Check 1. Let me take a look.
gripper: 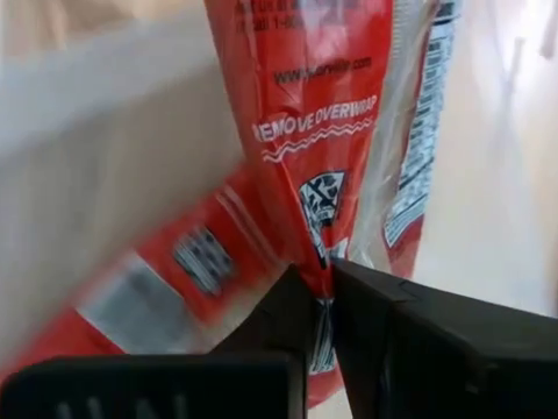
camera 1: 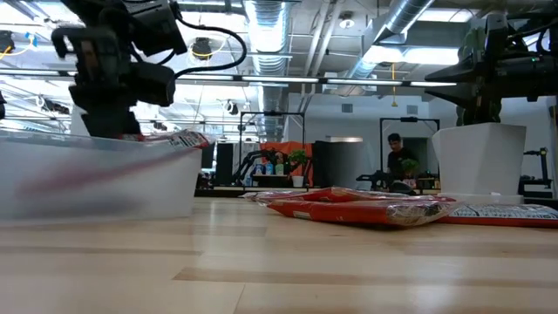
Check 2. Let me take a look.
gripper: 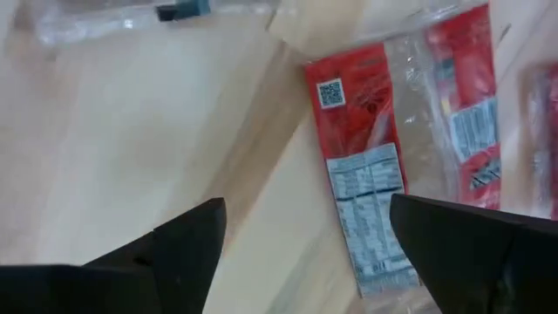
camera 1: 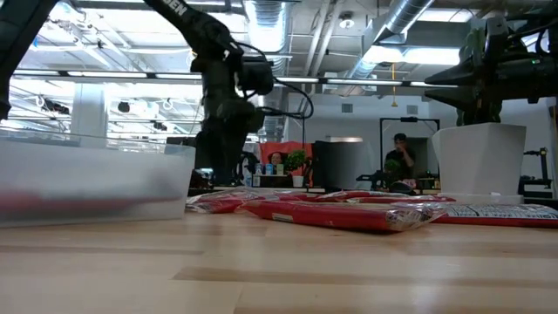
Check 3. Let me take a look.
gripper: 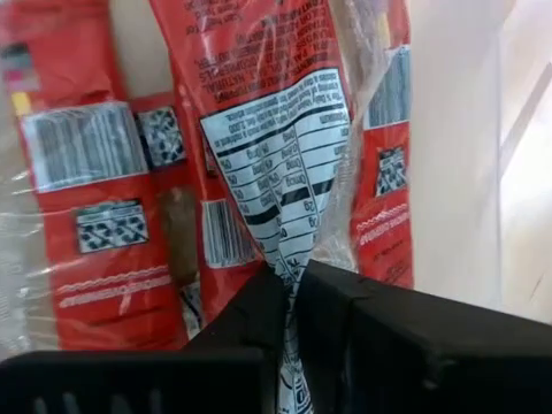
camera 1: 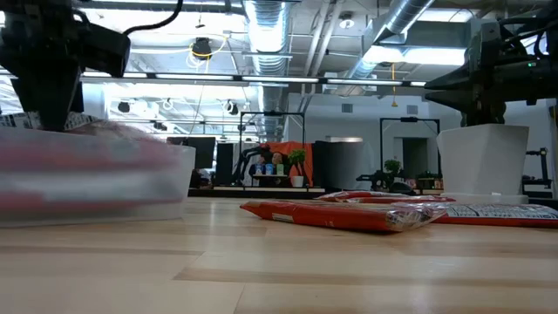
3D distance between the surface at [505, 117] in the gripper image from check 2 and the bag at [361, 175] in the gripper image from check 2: 9.8 centimeters
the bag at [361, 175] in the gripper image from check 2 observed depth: 15.5 centimeters
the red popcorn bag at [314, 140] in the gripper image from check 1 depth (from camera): 9.9 centimeters
